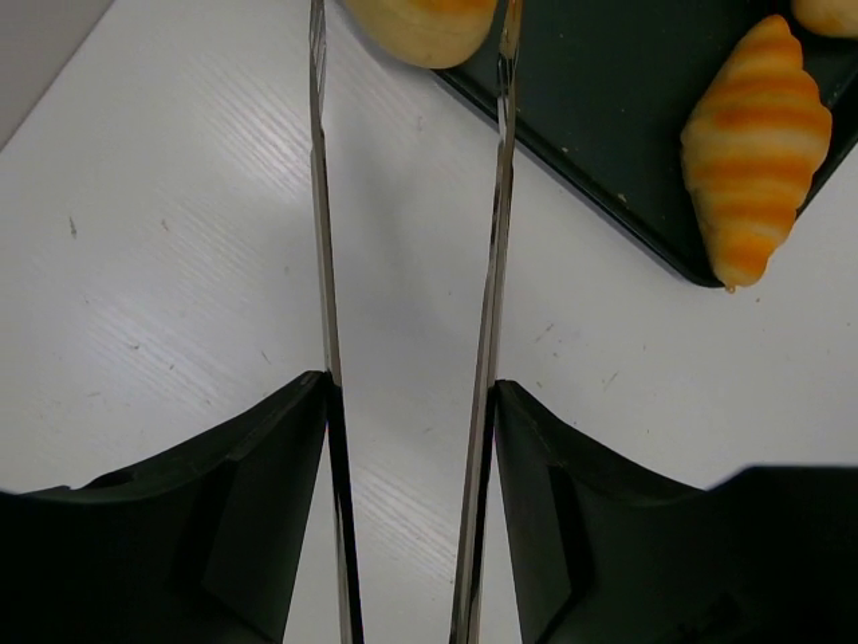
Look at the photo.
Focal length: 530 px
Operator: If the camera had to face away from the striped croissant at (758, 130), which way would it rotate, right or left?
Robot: Left.
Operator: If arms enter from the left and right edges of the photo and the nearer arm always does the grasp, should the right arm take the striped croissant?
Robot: Yes.
